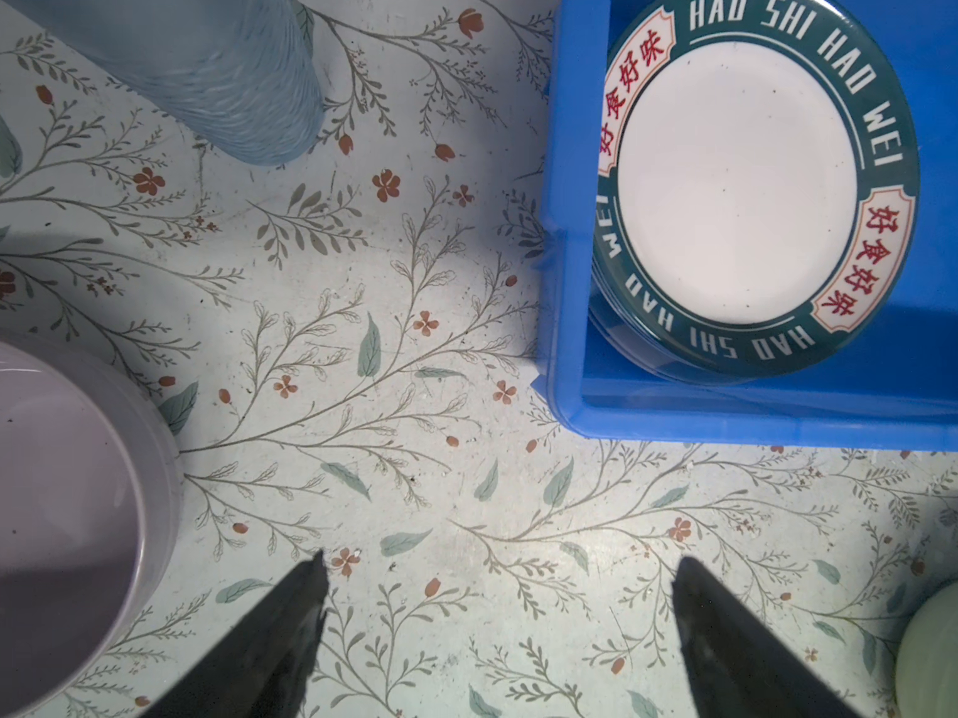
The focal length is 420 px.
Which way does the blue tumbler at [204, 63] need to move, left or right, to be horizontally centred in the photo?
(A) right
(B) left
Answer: (A) right
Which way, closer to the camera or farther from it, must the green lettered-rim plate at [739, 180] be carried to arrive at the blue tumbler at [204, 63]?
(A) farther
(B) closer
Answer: (B) closer
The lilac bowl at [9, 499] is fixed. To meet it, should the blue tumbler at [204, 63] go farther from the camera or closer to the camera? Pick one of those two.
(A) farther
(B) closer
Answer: (A) farther
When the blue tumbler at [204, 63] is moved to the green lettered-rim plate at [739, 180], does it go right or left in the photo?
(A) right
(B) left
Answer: (A) right
